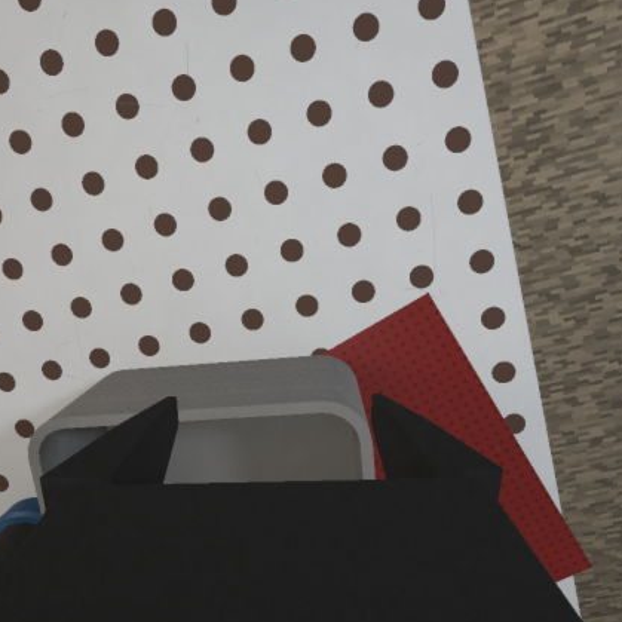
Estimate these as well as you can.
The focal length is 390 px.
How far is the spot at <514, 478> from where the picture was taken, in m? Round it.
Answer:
~0.34 metres
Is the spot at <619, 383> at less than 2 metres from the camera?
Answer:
yes
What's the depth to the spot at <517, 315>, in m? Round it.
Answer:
~0.31 metres
